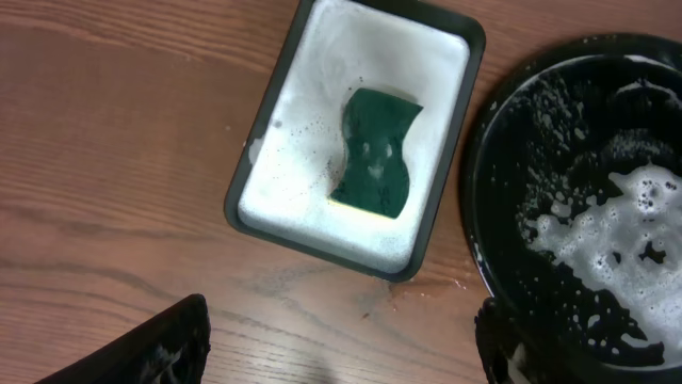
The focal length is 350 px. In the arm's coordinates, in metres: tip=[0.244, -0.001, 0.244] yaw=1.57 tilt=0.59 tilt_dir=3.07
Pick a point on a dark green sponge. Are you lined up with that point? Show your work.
Dark green sponge: pixel (373, 188)
Spot straight below the gripper: (330, 261)
Error right in the picture ≈ 0.038 m
Error up in the picture ≈ 0.068 m
Picture right, in the arm's axes = (cos(yaw), sin(yaw)) = (cos(1.57), sin(1.57)) = (0.001, 1.000)
Picture up, in the arm's axes = (-sin(yaw), cos(yaw)) = (-1.000, 0.001)
Move = error right × picture right + error up × picture up = 0.038 × (0.001, 1.000) + 0.068 × (-1.000, 0.001) = (-0.068, 0.038) m
Target = tip + move = (0.244, -0.001) + (-0.068, 0.038) = (0.176, 0.037) m
Distance to move = √((-0.068)² + 0.038²) = 0.078 m
Lined up (within 0.02 m)? 0.078 ≥ 0.02, so no
